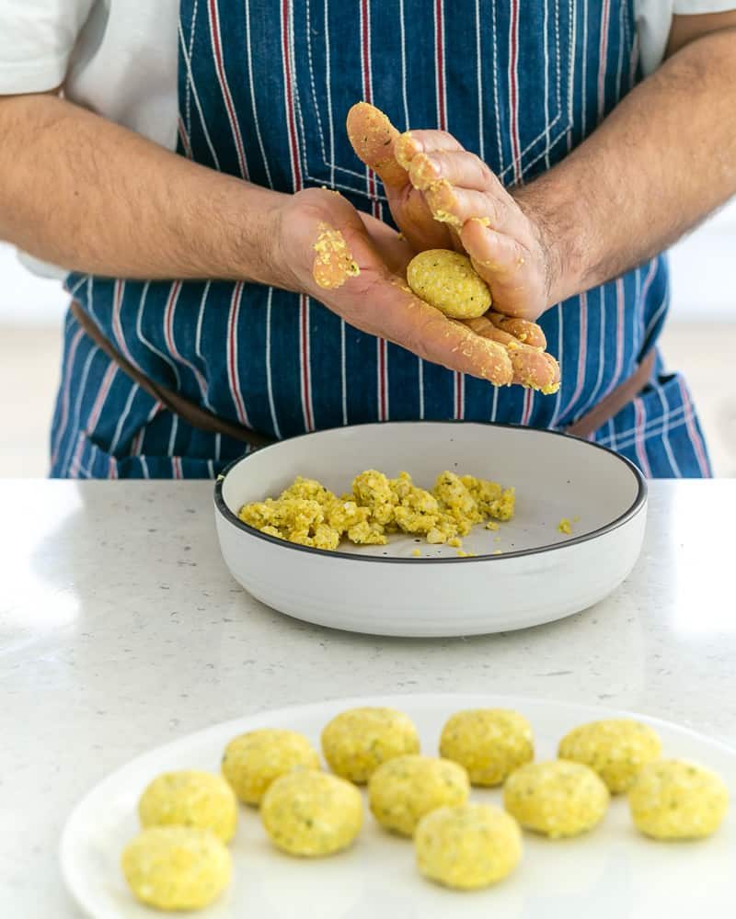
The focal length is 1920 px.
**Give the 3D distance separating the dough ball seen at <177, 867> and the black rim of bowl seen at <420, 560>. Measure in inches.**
9.7 in

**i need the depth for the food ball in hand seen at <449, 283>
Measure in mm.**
1071 mm

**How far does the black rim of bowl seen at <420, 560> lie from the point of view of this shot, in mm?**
980 mm

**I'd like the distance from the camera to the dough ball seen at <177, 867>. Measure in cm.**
79.0 cm

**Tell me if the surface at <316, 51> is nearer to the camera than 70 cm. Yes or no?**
no

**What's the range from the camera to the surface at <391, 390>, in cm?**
127.1 cm

